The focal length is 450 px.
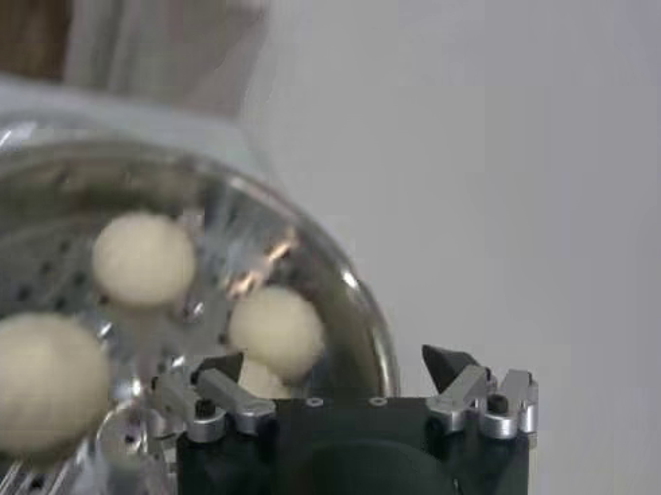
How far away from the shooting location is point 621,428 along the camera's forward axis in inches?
15.75

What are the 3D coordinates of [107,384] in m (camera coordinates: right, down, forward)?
(-0.130, 0.080, 0.252)

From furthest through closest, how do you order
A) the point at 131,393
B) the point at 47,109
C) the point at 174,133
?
the point at 174,133 → the point at 47,109 → the point at 131,393

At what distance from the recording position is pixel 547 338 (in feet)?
1.492

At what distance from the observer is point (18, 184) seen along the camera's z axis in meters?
0.279

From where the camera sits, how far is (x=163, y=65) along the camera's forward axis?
1.151 metres

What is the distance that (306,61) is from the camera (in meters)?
0.736

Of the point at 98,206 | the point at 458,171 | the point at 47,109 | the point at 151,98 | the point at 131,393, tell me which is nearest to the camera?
the point at 131,393

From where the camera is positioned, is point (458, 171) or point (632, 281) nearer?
point (632, 281)

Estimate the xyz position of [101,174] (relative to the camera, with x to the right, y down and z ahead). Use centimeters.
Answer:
(-17.3, -5.5, 32.8)

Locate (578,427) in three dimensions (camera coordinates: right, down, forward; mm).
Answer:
(237, 172, 427)

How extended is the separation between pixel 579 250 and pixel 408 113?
10.69 inches

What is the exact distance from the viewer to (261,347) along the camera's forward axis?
1.060ft

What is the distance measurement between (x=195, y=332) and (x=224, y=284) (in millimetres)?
58

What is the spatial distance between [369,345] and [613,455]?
26.6 centimetres

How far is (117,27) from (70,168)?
3.800 ft

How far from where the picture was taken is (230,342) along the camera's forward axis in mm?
337

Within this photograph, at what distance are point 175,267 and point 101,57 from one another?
1222 mm

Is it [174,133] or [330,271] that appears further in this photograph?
[174,133]

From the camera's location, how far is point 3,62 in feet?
4.495

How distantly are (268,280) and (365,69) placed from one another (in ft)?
1.285

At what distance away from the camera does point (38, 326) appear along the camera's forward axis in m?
0.234
